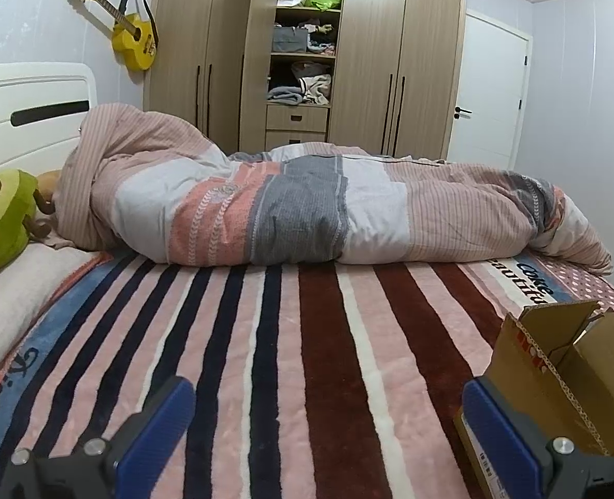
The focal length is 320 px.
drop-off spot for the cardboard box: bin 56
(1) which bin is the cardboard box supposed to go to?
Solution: it's supposed to go to bin 56.
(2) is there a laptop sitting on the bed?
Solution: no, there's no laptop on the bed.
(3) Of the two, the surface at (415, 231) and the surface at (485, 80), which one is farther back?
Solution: The surface at (485, 80).
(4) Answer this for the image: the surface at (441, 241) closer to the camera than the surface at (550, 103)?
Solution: Yep.
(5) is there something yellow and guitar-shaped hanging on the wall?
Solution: yes, there is
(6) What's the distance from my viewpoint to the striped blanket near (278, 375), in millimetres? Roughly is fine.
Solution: About 376 mm.
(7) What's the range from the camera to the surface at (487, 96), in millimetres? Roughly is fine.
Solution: About 2344 mm.
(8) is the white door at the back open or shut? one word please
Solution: shut
